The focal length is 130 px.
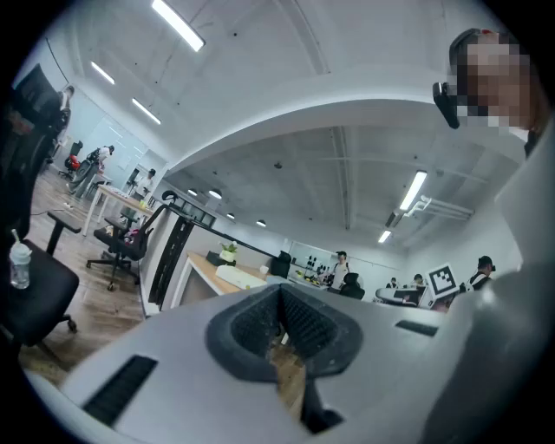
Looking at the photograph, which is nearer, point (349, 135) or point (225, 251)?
point (225, 251)

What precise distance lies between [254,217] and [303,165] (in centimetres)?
486.2

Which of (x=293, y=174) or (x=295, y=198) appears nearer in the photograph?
(x=293, y=174)

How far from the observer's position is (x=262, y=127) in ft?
4.030

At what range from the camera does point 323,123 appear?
0.941 meters

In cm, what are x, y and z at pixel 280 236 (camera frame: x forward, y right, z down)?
(668.1, 15.4, 84.7)

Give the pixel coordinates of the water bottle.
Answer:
[18,264]

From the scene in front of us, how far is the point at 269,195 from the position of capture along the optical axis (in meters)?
5.735

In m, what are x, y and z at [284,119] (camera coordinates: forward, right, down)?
(1.038, 0.068, -0.940)

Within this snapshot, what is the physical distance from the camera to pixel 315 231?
243.62 inches

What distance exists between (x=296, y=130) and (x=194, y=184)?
6.714m

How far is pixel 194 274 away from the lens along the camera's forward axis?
101.5 centimetres

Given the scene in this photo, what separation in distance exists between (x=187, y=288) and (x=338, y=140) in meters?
3.188

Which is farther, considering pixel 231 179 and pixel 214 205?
pixel 214 205

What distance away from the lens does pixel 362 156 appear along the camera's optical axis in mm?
2255

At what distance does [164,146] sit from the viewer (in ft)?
11.645

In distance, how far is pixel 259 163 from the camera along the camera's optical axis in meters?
4.006

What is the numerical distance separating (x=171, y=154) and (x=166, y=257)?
5.172m

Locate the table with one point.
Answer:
[200,262]
